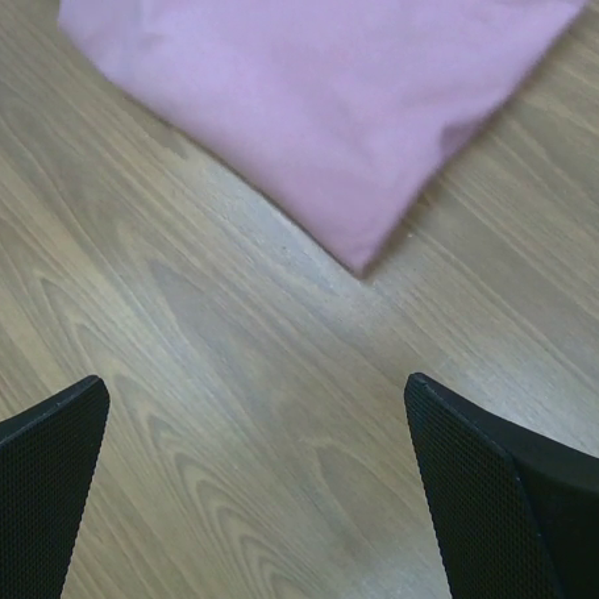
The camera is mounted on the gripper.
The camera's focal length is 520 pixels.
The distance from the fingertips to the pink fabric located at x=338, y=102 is 22.9 cm.
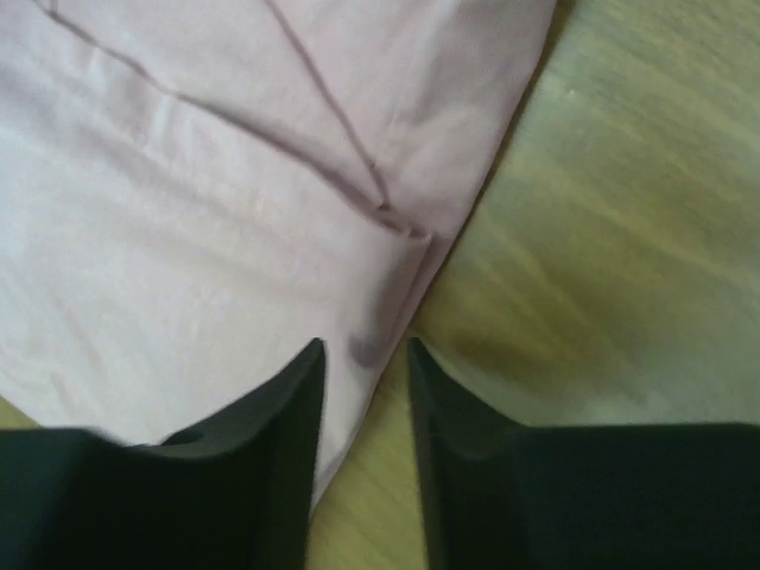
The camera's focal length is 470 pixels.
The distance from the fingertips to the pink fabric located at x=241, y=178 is 8.6 cm.
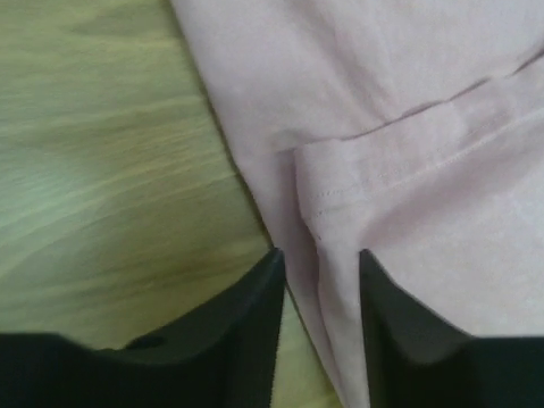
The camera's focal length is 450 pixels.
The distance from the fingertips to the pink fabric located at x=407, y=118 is 8.3 cm.
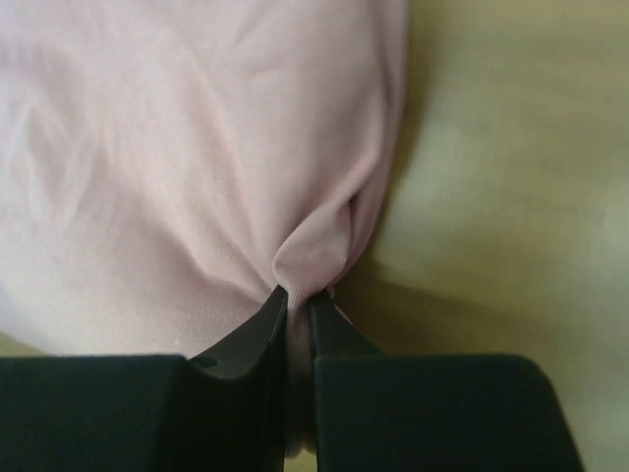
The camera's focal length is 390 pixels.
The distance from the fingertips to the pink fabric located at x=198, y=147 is 7.3 cm.
